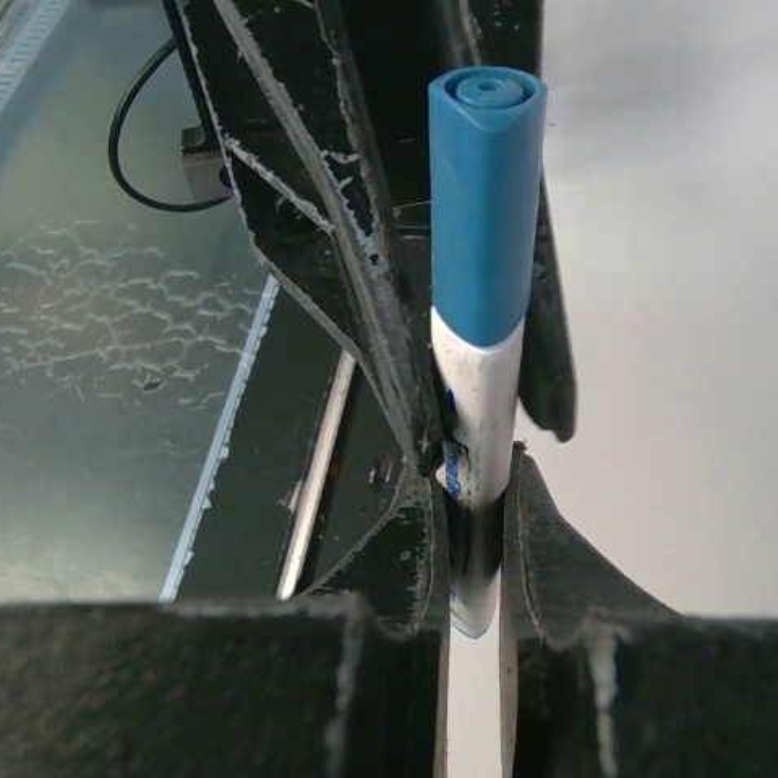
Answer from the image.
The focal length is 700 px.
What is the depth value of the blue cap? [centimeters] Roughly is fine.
Its depth is about 7 centimetres.

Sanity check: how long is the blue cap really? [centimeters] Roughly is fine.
I'd say 3 centimetres.

